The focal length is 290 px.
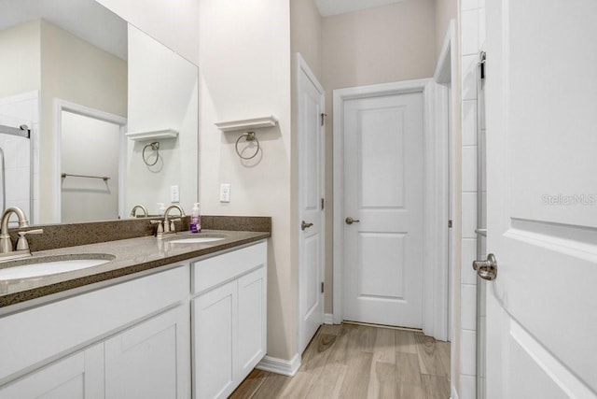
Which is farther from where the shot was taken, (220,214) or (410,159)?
(410,159)

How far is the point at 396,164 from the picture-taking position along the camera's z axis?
8.15ft

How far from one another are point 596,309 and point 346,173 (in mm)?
2233

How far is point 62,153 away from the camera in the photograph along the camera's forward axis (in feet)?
4.26

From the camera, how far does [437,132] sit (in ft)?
7.38

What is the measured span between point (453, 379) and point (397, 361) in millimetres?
476

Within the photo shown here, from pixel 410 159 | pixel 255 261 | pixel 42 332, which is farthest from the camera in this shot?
pixel 410 159

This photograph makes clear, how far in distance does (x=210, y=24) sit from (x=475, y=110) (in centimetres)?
182

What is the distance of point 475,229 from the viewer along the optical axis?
4.39 ft

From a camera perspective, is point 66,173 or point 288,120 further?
point 288,120

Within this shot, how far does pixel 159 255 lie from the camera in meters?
1.08

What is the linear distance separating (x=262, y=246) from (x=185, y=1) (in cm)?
174

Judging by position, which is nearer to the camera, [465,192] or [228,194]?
[465,192]

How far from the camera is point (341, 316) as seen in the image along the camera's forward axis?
2580mm

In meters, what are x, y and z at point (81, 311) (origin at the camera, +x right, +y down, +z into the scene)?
(-0.59, 0.31, 0.79)

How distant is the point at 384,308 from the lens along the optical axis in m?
2.51

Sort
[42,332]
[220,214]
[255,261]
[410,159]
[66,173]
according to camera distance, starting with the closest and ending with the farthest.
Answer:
[42,332], [66,173], [255,261], [220,214], [410,159]

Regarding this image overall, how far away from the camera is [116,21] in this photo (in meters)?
1.52

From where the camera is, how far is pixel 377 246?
2.53 meters

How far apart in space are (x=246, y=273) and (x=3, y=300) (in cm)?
105

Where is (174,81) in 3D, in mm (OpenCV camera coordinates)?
(-837, -796, 1952)

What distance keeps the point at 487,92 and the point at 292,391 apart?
1.73 m

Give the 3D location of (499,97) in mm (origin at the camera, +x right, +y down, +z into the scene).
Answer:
(507, -256, 727)
